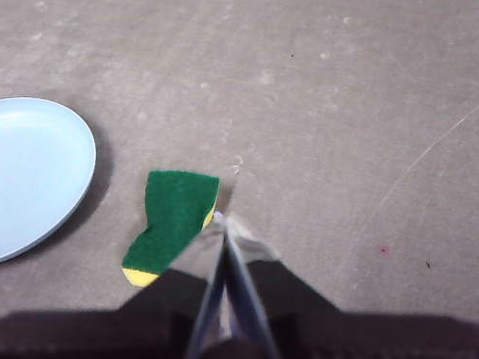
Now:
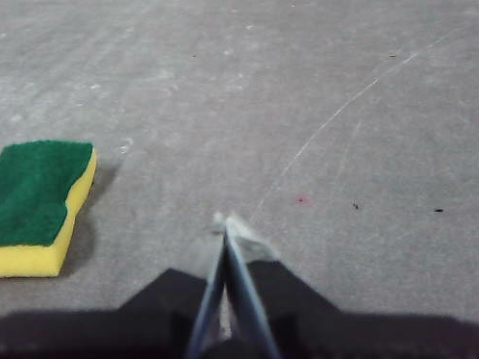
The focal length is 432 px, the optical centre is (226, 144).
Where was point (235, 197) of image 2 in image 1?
[329, 237]
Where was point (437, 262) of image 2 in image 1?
out of view
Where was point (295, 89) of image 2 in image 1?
[387, 117]
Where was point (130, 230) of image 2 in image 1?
hidden
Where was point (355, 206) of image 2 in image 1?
[427, 264]
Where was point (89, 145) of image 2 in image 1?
[216, 180]
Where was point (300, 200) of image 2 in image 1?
[383, 250]
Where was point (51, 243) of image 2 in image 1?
hidden
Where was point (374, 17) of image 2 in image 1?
[474, 25]
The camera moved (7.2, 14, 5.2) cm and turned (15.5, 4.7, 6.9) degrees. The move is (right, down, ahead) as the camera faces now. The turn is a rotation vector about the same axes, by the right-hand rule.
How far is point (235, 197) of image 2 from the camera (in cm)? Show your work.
In image 1: (329, 237)
Lens distortion: small
With the camera's turn undone = (329, 237) rotated by (-15.5, -4.7, -6.9) degrees = (319, 354)
Parallax in y = 354 - 197 = 157 px
Pixels from centre = 354 - 144 = 210 px
Depth = (focal length * move down - pixels from centre * move ahead) / parallax = (432 * 14 - 210 * 5.2) / 157 = (6048 - 1092) / 157 = 4956 / 157 = 31.6 cm
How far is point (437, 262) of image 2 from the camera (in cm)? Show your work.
In image 1: out of view, so can't triangulate
Depth by eye: about 25.8 cm
